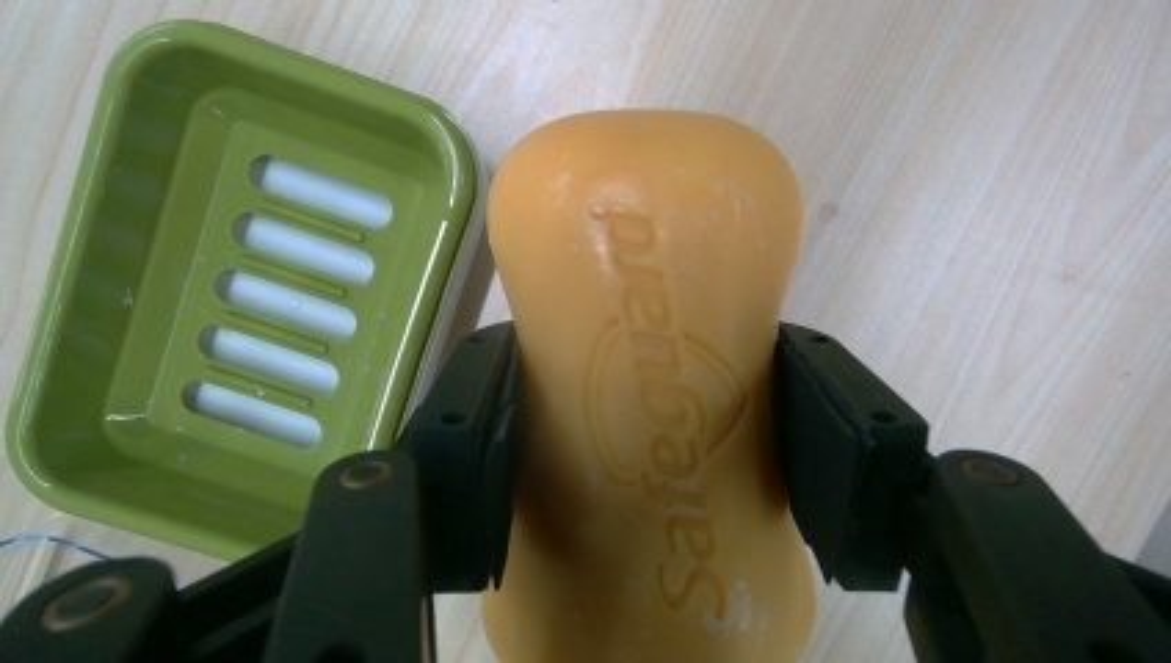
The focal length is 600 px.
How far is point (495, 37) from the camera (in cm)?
18.0
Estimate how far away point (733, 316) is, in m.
0.08
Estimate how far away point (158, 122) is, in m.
0.16
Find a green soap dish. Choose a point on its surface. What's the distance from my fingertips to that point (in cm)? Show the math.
Where the fingertips would meet: at (636, 371), depth ≈ 11.4 cm
Green soap dish: at (274, 225), depth ≈ 17.7 cm
Forward = object depth - fingertip depth = 17.7 - 11.4 = 6.3 cm
Right of the fingertips ≈ -10.2 cm
Down from the fingertips ≈ -3.9 cm
Distance = √(forward² + right² + down²) = √(6.3² + (-10.2)² + (-3.9)²) = 12.6 cm
